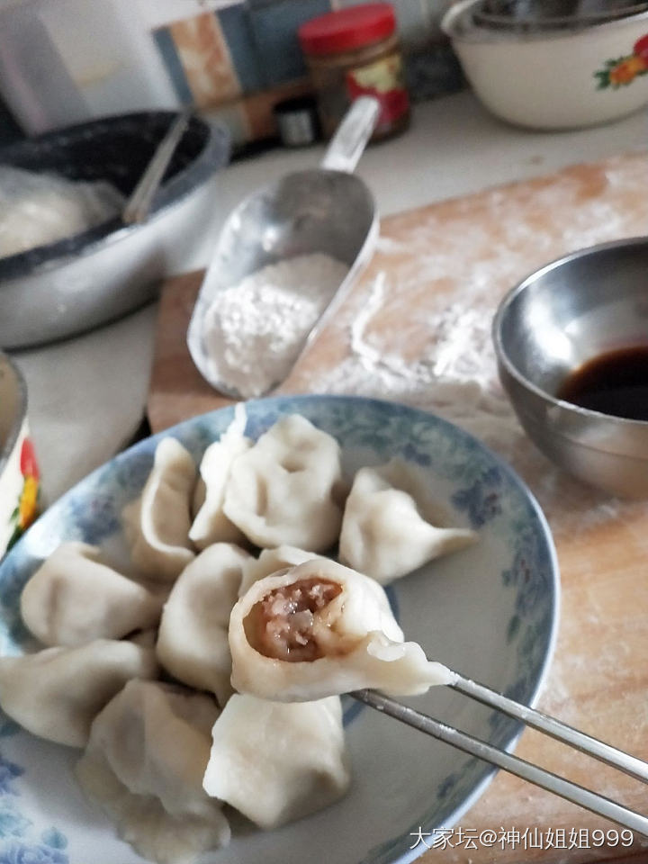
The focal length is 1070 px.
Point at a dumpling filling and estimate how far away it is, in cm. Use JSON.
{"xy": [291, 620], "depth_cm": 32.8}
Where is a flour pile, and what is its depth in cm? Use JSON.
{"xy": [267, 320], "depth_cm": 49.2}
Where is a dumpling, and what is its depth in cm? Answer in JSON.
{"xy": [323, 637], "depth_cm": 32.3}
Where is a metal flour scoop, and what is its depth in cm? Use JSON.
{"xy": [295, 231], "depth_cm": 55.9}
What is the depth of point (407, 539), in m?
0.382
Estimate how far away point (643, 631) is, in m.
0.354
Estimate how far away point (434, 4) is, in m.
0.667
